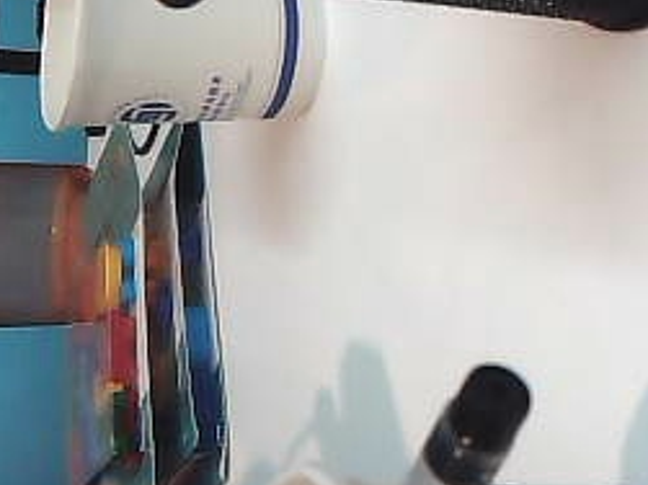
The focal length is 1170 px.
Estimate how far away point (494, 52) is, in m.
0.302
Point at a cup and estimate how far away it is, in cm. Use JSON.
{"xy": [125, 60], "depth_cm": 37.5}
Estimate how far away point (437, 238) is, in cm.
32.5
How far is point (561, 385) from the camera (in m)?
0.263
